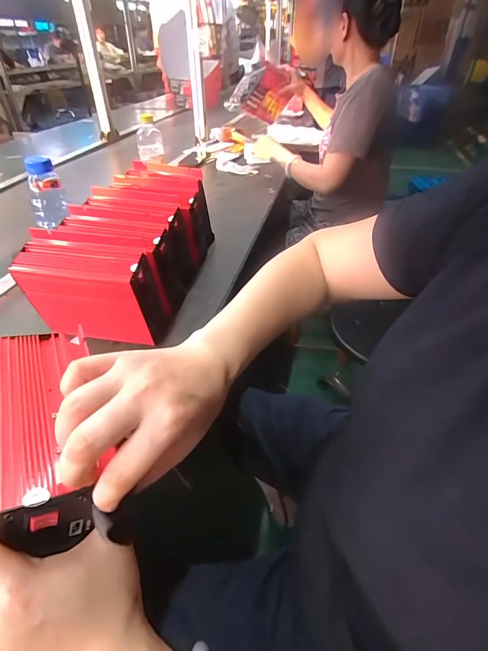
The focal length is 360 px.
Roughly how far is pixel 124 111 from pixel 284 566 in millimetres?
2281

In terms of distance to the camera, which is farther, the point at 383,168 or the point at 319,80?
the point at 319,80

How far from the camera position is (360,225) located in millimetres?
374

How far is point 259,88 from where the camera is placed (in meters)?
1.188

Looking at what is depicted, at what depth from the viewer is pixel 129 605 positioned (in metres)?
0.221

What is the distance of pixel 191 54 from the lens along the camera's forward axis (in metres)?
1.919

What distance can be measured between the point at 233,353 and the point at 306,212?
3.459 ft

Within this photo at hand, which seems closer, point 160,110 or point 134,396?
point 134,396

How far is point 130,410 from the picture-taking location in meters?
0.206

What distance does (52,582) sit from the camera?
0.206 meters

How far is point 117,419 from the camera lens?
200 mm

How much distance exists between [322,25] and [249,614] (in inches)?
104.16

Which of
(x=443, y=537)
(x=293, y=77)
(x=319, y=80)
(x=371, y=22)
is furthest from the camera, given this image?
(x=319, y=80)

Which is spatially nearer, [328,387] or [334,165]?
[334,165]

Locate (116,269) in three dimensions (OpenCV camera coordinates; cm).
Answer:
(-16.2, -7.1, 45.2)

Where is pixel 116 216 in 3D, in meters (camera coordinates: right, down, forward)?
(-0.194, -0.166, 0.543)

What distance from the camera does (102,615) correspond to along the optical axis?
0.209m

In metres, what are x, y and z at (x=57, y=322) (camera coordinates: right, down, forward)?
(-0.280, -0.005, 0.535)

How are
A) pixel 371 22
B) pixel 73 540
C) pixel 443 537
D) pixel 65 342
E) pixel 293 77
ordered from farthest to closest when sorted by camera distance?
pixel 293 77 > pixel 371 22 > pixel 65 342 > pixel 73 540 > pixel 443 537

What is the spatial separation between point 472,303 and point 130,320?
409 millimetres

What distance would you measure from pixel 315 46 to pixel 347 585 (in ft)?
8.517

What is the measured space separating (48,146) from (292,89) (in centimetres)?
131.0

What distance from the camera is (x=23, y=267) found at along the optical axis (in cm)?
45.5
